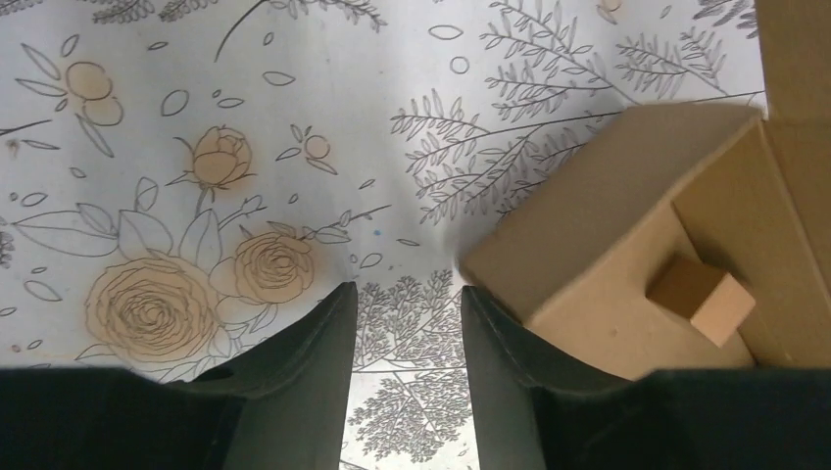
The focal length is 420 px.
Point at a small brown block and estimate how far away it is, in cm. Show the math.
Location: (697, 289)
Edges: (686, 319), (721, 269)
Apparent span = √((721 − 686)² + (319 − 269)²) = 61 px
Real span ≈ 2.3 cm
Distance = focal length × real span ÷ apparent span = 420 × 2.3 ÷ 61 = 15.8 cm
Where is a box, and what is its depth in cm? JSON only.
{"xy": [563, 263], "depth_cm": 12.6}
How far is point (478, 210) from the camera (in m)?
0.160
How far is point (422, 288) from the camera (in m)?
0.163
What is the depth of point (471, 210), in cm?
15.9
